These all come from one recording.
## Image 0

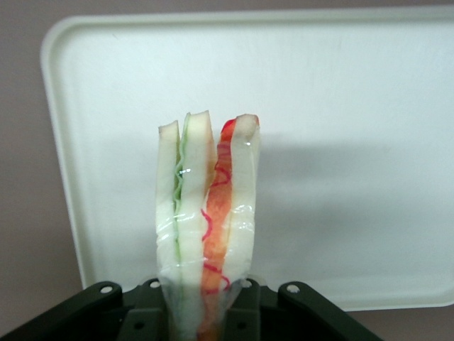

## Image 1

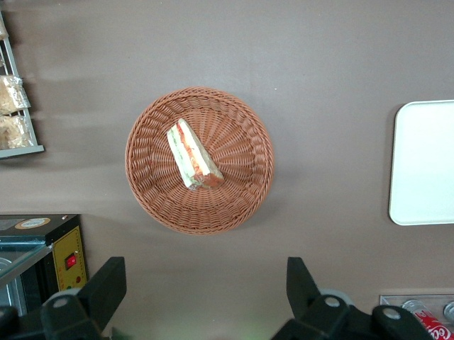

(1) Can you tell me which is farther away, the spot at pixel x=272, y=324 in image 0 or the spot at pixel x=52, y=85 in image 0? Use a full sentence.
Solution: Out of the spot at pixel x=272, y=324 in image 0 and the spot at pixel x=52, y=85 in image 0, the one further from the camera is the spot at pixel x=52, y=85 in image 0.
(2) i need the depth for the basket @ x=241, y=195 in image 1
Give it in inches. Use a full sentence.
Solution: The basket @ x=241, y=195 in image 1 lies at roughly 23.1 inches from the camera.
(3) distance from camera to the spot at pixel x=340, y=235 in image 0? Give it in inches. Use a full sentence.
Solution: The spot at pixel x=340, y=235 in image 0 lies at roughly 10.2 inches from the camera.
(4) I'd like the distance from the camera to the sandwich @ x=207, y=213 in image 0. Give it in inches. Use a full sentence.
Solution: The distance between the lens and the sandwich @ x=207, y=213 in image 0 is 4.4 inches.
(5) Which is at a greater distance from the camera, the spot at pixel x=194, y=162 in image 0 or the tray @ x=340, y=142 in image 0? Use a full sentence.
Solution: Out of the spot at pixel x=194, y=162 in image 0 and the tray @ x=340, y=142 in image 0, the one further from the camera is the tray @ x=340, y=142 in image 0.
